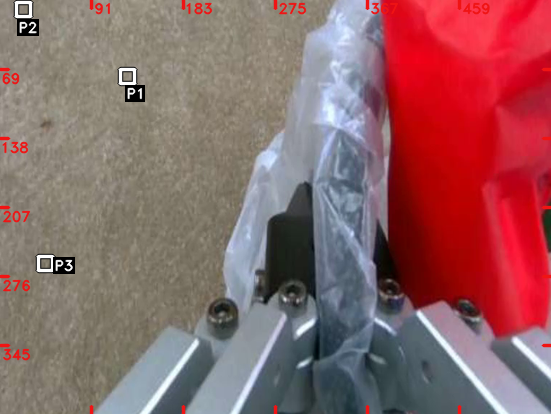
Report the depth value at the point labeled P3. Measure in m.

Maybe 0.315 meters.

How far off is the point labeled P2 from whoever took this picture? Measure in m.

Roughly 0.389 meters.

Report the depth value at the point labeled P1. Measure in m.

Approximately 0.385 meters.

